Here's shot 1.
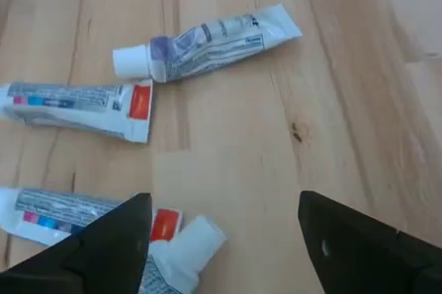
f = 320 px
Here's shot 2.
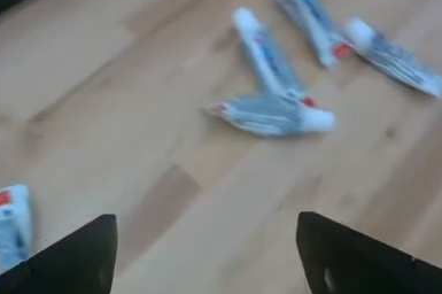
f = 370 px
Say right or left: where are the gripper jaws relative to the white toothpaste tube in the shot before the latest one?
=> Right
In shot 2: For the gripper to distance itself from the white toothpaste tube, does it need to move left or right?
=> Right
